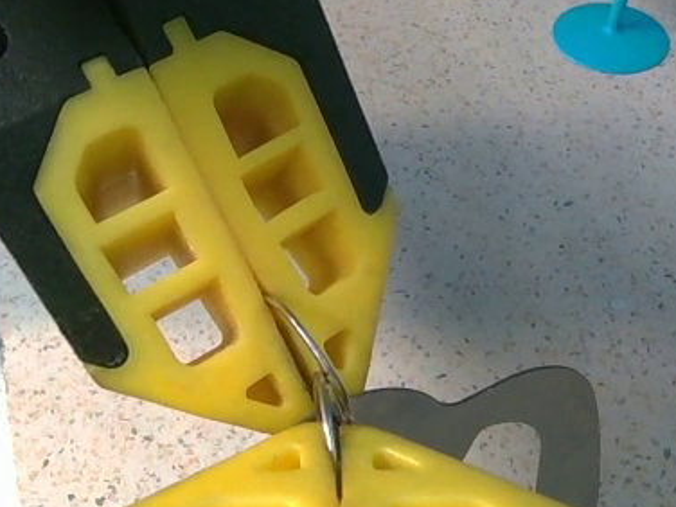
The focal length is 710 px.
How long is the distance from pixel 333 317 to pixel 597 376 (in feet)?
0.809

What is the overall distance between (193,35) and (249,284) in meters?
0.035

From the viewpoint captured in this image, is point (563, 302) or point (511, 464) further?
point (563, 302)

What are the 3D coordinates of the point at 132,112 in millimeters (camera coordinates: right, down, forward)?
(-26, -18, 88)

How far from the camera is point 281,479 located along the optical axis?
0.253 feet

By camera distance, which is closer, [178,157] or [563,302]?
[178,157]

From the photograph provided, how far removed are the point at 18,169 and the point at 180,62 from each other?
2.4cm

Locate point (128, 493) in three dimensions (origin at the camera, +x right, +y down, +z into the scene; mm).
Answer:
(-87, 99, 297)

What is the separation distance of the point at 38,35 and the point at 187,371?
0.156 feet

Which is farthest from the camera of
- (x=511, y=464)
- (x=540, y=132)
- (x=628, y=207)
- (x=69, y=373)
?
(x=540, y=132)

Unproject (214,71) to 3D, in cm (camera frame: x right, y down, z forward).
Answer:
(-1.6, -2.4, 9.2)

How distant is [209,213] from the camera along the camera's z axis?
0.312 feet

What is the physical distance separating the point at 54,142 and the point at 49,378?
0.273m

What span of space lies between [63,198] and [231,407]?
3.7 cm

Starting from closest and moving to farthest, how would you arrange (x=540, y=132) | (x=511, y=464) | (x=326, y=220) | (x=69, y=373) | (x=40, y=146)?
1. (x=40, y=146)
2. (x=326, y=220)
3. (x=511, y=464)
4. (x=69, y=373)
5. (x=540, y=132)

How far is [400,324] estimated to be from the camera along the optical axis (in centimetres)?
33.9

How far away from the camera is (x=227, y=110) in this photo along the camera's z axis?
0.099 m

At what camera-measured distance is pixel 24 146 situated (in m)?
0.084

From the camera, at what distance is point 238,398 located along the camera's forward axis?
10.1 cm

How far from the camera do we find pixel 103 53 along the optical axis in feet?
0.285

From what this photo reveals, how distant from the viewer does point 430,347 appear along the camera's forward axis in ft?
1.085

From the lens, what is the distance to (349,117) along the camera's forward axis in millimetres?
102

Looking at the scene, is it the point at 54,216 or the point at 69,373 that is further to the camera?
the point at 69,373
